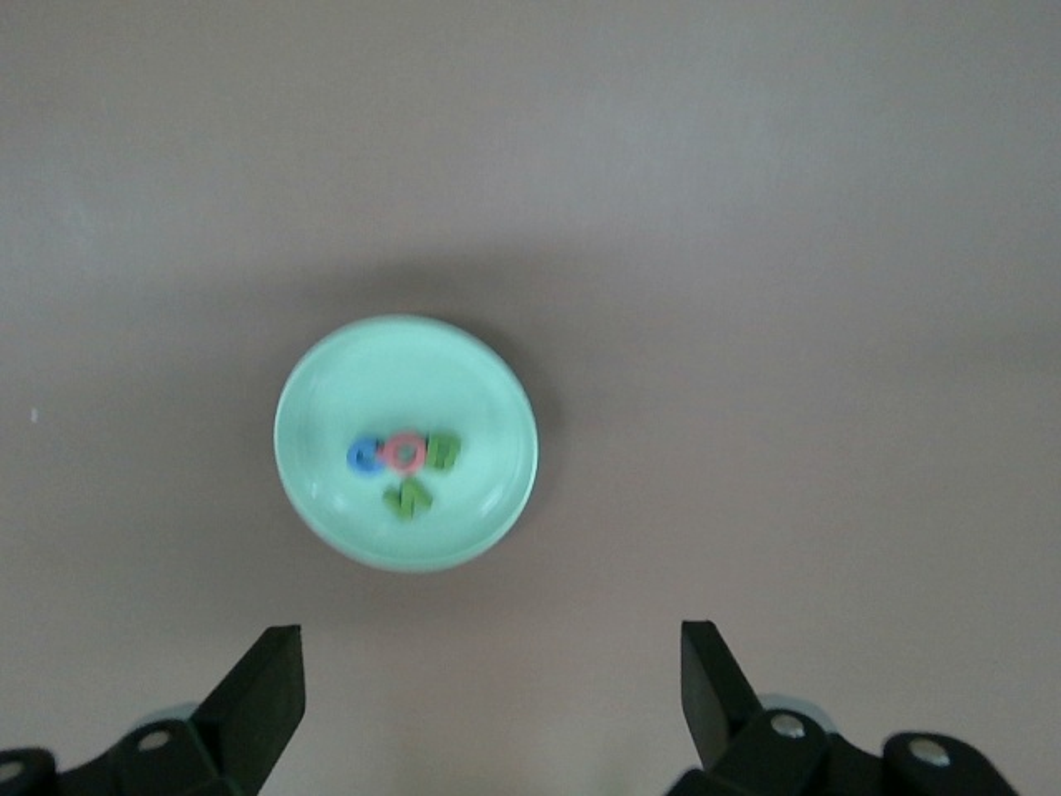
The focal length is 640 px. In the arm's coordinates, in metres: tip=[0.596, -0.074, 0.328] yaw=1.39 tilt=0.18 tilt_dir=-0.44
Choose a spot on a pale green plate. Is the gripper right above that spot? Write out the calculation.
Pale green plate: pixel (388, 373)
Spot straight below the gripper: (535, 355)
Gap right in the image: about -0.110 m
Gap up in the image: about -0.013 m
Image right, in the arm's axes = (cos(yaw), sin(yaw)) = (cos(1.39), sin(1.39)) = (0.180, 0.984)
Image up, in the arm's axes = (-sin(yaw), cos(yaw)) = (-0.984, 0.180)
Move = gap right * image right + gap up * image up = -0.110 * (0.180, 0.984) + (-0.013) * (-0.984, 0.180) = (-0.007, -0.111) m
Target = tip + move = (0.596, -0.074) + (-0.007, -0.111) = (0.589, -0.185) m
Distance to move = sqrt((-0.007)^2 + (-0.111)^2) = 0.111 m
Lined up (within 0.02 m)? 0.111 >= 0.02, so no
